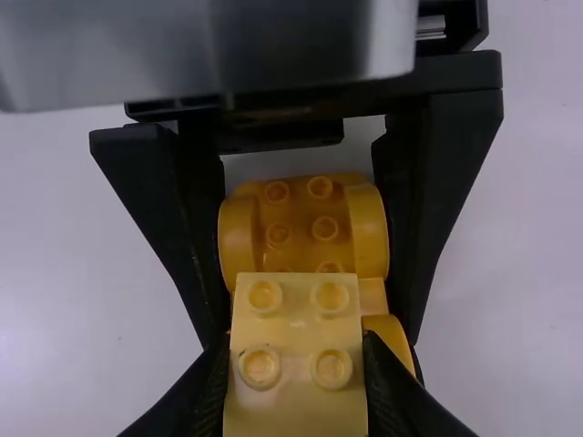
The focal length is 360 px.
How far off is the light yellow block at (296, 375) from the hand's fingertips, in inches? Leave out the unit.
0.5
